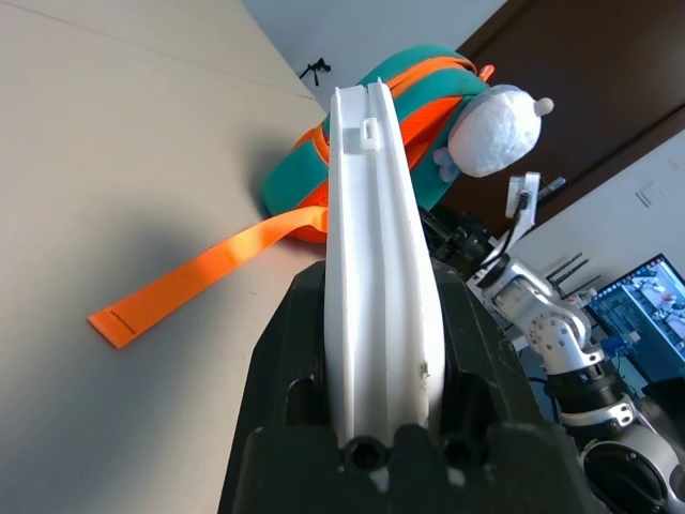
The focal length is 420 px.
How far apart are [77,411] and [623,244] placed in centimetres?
293.4

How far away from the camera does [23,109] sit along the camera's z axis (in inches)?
11.33

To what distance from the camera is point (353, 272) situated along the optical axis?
0.291ft

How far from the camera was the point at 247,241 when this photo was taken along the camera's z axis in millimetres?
385

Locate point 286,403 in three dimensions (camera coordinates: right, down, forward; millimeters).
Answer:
(-10, 24, 72)

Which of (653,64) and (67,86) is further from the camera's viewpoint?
(653,64)

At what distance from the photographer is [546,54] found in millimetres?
2152

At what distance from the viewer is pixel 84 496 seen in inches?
7.56

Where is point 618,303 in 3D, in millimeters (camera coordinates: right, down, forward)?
(1607, 239, 2491)

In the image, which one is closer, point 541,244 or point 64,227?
point 64,227

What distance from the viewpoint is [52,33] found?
0.355 meters

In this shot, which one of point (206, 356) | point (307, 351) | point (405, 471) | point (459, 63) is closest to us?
point (405, 471)

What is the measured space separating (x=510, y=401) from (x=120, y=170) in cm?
33.9

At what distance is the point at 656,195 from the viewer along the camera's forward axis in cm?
238.0

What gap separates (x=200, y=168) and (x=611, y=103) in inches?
96.71

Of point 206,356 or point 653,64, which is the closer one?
point 206,356

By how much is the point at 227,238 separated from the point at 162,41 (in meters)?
0.299

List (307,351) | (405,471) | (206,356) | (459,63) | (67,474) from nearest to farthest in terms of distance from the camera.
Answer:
1. (405,471)
2. (307,351)
3. (67,474)
4. (206,356)
5. (459,63)

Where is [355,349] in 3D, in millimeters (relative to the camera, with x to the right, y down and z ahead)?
(2, 16, 80)

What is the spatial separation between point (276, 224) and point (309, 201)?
4.7 cm

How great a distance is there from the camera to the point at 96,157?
314 mm

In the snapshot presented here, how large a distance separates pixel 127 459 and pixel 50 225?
0.147m

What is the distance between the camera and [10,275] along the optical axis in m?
0.221
